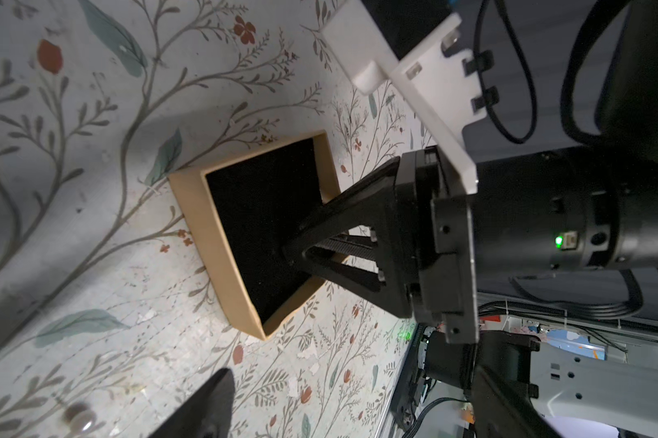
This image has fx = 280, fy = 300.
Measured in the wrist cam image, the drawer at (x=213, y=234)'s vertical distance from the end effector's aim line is 27 millimeters up.
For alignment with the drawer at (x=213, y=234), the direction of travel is left.
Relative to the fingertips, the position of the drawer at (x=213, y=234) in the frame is higher.
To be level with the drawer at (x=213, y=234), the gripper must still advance 49 millimeters.
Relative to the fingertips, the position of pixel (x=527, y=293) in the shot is higher.
